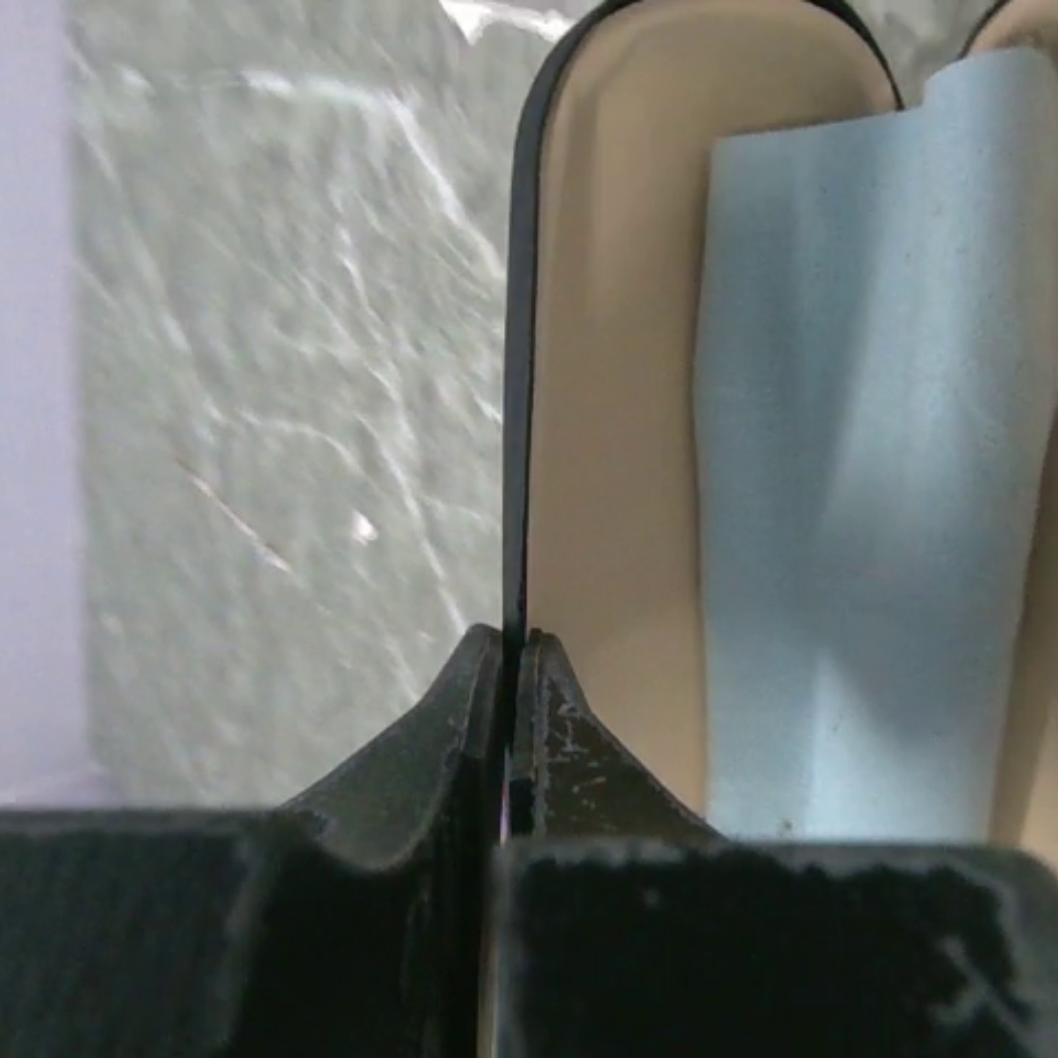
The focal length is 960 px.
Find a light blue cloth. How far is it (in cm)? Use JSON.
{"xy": [873, 441], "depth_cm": 13.3}
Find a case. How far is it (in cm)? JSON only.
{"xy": [631, 375], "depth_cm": 13.9}
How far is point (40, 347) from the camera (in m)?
0.518
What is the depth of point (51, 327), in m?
0.516
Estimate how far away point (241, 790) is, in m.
0.491
